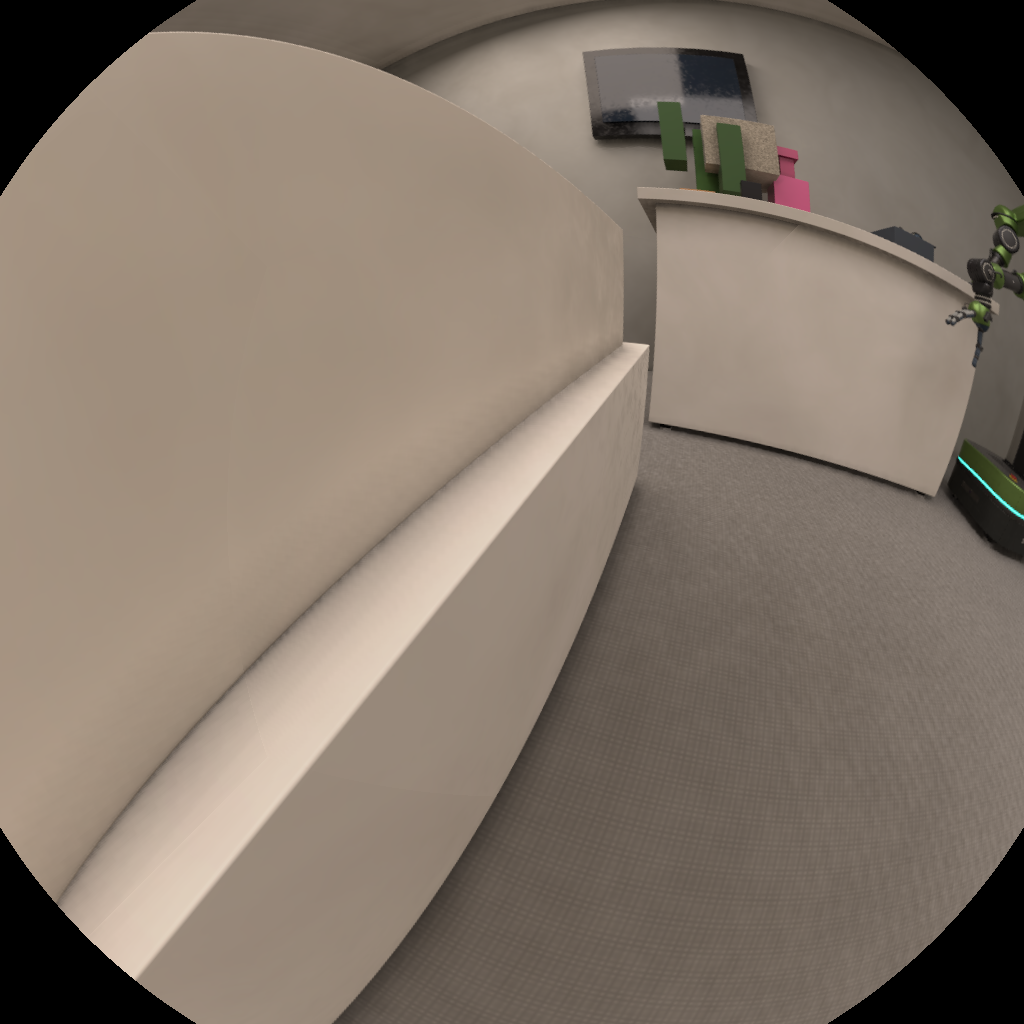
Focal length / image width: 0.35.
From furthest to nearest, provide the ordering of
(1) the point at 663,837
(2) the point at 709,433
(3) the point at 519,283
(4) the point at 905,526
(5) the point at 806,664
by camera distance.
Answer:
1. (2) the point at 709,433
2. (4) the point at 905,526
3. (5) the point at 806,664
4. (1) the point at 663,837
5. (3) the point at 519,283

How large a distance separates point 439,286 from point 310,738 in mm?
206

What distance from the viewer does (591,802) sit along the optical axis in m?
0.307

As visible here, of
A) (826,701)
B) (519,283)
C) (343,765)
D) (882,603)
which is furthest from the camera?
(882,603)

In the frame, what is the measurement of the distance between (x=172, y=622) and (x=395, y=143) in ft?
0.702

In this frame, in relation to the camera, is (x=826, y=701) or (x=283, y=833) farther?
(x=826, y=701)

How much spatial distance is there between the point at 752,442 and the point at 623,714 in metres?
1.082

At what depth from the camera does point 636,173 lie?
1.257 m

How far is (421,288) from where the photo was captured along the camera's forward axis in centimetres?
15.1

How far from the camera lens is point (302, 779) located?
0.253 ft

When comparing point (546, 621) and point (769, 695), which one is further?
point (769, 695)

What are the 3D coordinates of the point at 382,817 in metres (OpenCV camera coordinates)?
(-0.060, 0.142, 0.119)

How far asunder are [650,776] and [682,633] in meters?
0.231

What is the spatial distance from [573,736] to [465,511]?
35.0 cm

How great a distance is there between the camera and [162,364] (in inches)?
2.43

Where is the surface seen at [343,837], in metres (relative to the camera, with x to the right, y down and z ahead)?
(-0.069, 0.133, 0.094)

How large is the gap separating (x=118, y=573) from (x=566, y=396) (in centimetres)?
36.3

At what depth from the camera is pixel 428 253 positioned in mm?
147

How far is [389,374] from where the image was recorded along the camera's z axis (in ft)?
0.493

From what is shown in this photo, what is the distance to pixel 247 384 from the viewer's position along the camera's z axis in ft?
0.298

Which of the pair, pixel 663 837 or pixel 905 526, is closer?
pixel 663 837

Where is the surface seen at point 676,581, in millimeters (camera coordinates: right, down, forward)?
(288, 122, 582)

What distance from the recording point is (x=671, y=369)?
102.3cm
